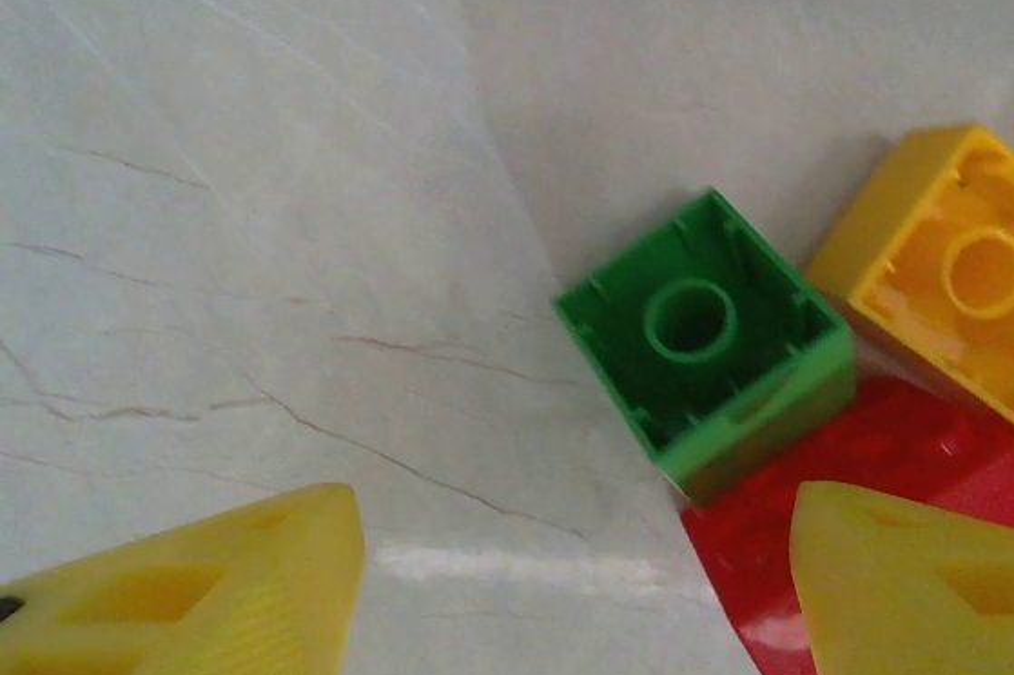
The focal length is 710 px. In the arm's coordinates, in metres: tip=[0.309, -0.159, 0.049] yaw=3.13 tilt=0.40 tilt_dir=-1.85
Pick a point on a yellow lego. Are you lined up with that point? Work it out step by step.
Yellow lego: at (962, 260)
Spot straight below the gripper: (554, 443)
Gap right in the picture ≈ 0.060 m
Gap up in the picture ≈ 0.033 m
Picture right, in the arm's axes = (cos(yaw), sin(yaw)) = (cos(3.13), sin(3.13)) = (-1.000, 0.012)
Picture up, in the arm's axes = (-sin(yaw), cos(yaw)) = (-0.012, -1.000)
Move = gap right × picture right + gap up × picture up = 0.060 × (-1.000, 0.012) + 0.033 × (-0.012, -1.000) = (-0.060, -0.032) m
Target = tip + move = (0.309, -0.159) + (-0.060, -0.032) = (0.249, -0.191) m
Length of the move = √((-0.060)² + (-0.032)²) = 0.068 m
Lined up (within 0.02 m)? 0.068 ≥ 0.02, so no
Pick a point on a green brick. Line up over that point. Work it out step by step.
Green brick: at (715, 349)
Spot straight below the gripper: (554, 443)
Gap right in the picture ≈ 0.021 m
Gap up in the picture ≈ 0.021 m
Picture right, in the arm's axes = (cos(yaw), sin(yaw)) = (cos(3.13), sin(3.13)) = (-1.000, 0.012)
Picture up, in the arm's axes = (-sin(yaw), cos(yaw)) = (-0.012, -1.000)
Move = gap right × picture right + gap up × picture up = 0.021 × (-1.000, 0.012) + 0.021 × (-0.012, -1.000) = (-0.021, -0.021) m
Target = tip + move = (0.309, -0.159) + (-0.021, -0.021) = (0.288, -0.180) m
Length of the move = √((-0.021)² + (-0.021)²) = 0.030 m
Lined up to begin with (within 0.02 m)? 0.030 ≥ 0.02, so no
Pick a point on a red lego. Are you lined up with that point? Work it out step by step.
Red lego: at (913, 445)
Spot straight below the gripper: (554, 443)
Gap right in the picture ≈ 0.051 m
Gap up in the picture ≈ 0.006 m
Picture right, in the arm's axes = (cos(yaw), sin(yaw)) = (cos(3.13), sin(3.13)) = (-1.000, 0.012)
Picture up, in the arm's axes = (-sin(yaw), cos(yaw)) = (-0.012, -1.000)
Move = gap right × picture right + gap up × picture up = 0.051 × (-1.000, 0.012) + 0.006 × (-0.012, -1.000) = (-0.051, -0.005) m
Target = tip + move = (0.309, -0.159) + (-0.051, -0.005) = (0.258, -0.164) m
Length of the move = √((-0.051)² + (-0.005)²) = 0.051 m
Lined up (within 0.02 m)? 0.051 ≥ 0.02, so no
